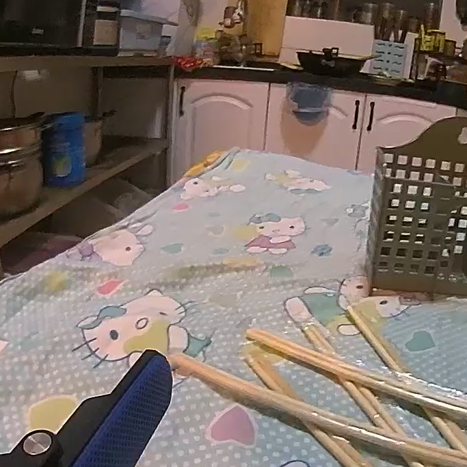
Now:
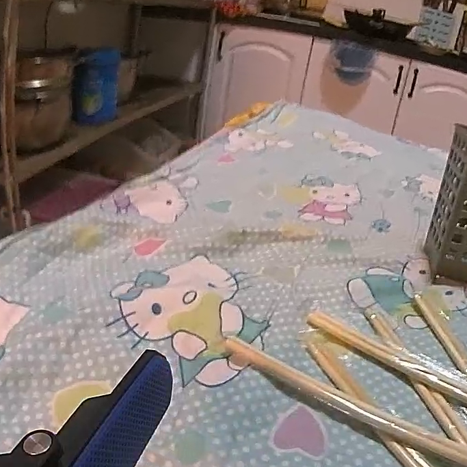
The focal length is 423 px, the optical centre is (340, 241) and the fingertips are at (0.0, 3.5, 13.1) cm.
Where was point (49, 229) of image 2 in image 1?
[23, 276]
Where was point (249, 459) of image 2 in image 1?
[188, 449]
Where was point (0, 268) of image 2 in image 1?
out of view
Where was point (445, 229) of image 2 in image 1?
[374, 244]
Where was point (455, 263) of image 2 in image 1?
[388, 275]
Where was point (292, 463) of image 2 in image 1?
[225, 451]
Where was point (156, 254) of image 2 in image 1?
[115, 292]
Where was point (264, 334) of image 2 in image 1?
[206, 349]
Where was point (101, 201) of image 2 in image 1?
[67, 251]
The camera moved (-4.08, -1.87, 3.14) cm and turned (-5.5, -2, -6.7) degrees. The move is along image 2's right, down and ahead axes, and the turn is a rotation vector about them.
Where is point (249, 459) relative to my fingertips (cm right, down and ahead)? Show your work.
Match in image 1: (188, 449)
Lens distortion: large, but it mostly cancels out here
Corrected for the turn = (188, 449) rotated by (5.5, 2, 6.7) degrees = (190, 382)
Parallax in y = 382 - 459 = -77 px
Pixels from centre = 382 - 241 = 141 px
Depth = (focal length * move down - pixels from centre * move ahead) / parallax = (423 * (-1.87) - 141 * 3.14) / (-77) = (-791.01 - 442.74) / (-77) = -1233.75 / (-77) = 16.0 cm
Right of the camera: about -3.9 cm
Down from the camera: about 9.3 cm
Offset = (right, down, depth) - fingertips = (-3.9, 9.3, 16.0) - (0.0, 3.5, 13.1) = (-3.9, 5.8, 2.9) cm
Between the fingers? no
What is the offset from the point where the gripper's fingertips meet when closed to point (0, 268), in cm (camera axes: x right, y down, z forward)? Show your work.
Match in image 1: out of view, so can't triangulate
Estimated depth: about 21.2 cm
Right of the camera: about -22.5 cm
Down from the camera: about 1.8 cm
Offset = (right, down, depth) - fingertips = (-22.5, 1.8, 21.2) - (0.0, 3.5, 13.1) = (-22.5, -1.7, 8.1) cm
Between the fingers? no
